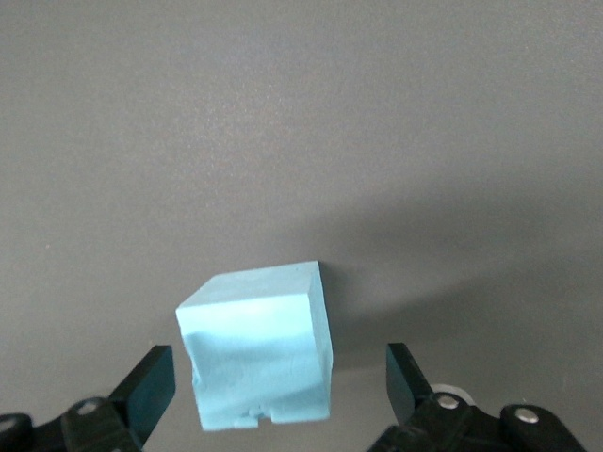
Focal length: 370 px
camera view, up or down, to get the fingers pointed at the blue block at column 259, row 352 up
